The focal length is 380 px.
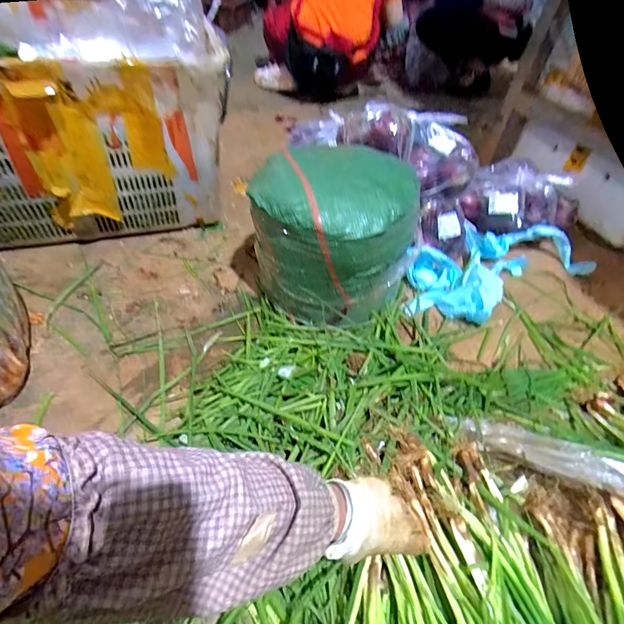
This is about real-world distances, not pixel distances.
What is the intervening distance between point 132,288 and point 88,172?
0.764ft

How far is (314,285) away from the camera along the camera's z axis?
64.8 centimetres

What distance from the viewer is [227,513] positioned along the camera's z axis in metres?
0.267

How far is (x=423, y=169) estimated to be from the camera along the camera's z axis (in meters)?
0.769

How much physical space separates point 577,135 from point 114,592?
4.280 feet

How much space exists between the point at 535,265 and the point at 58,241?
110.4cm

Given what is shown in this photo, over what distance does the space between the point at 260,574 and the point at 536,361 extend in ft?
2.147

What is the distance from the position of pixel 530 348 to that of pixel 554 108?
78.7cm

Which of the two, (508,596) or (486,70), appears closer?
(508,596)

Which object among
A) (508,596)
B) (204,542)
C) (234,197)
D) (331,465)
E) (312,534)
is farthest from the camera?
(234,197)

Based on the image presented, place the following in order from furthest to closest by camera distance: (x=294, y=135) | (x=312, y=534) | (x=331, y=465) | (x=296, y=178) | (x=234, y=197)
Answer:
1. (x=294, y=135)
2. (x=234, y=197)
3. (x=296, y=178)
4. (x=331, y=465)
5. (x=312, y=534)

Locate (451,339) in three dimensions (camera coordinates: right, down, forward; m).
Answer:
(0.271, 0.054, 0.743)

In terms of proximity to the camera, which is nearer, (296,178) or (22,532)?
(22,532)

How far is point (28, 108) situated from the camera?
0.624 metres

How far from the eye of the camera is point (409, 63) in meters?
1.738

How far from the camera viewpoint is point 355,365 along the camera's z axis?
2.104 feet

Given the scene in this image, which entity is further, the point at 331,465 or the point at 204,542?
the point at 331,465

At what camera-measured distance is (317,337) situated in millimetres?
666

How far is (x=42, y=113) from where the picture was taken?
2.079 ft

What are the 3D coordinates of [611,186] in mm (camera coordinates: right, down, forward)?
(788, -330, 1007)

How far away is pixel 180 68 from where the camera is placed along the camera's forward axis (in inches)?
23.43

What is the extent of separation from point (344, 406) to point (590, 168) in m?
0.996

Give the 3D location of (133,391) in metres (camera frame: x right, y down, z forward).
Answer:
(-0.287, 0.127, 0.617)
